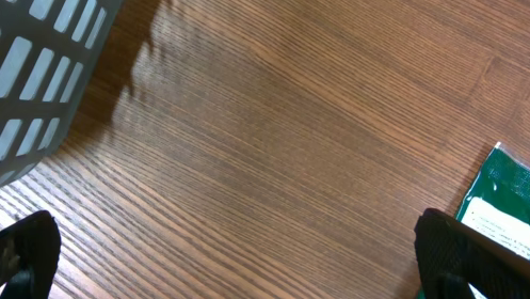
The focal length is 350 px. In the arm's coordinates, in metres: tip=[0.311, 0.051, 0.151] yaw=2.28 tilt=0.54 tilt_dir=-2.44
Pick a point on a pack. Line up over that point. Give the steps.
Pack: at (527, 214)
Going straight down, the gripper lands at: (237, 172)
Gap right in the picture ≈ 0.218 m
Gap up in the picture ≈ -0.030 m
Picture right, in the arm's axes = (cos(yaw), sin(yaw)) = (cos(2.28), sin(2.28)) = (-0.651, 0.759)
Picture up, in the arm's axes = (-sin(yaw), cos(yaw)) = (-0.759, -0.651)
Move = gap right × picture right + gap up × picture up = 0.218 × (-0.651, 0.759) + (-0.030) × (-0.759, -0.651) = (-0.119, 0.185) m
New position = tip + move = (0.311, 0.051) + (-0.119, 0.185) = (0.192, 0.236) m
Distance to move = √((-0.119)² + 0.185²) = 0.220 m
Lined up to begin with (within 0.02 m)? 0.220 ≥ 0.02, so no
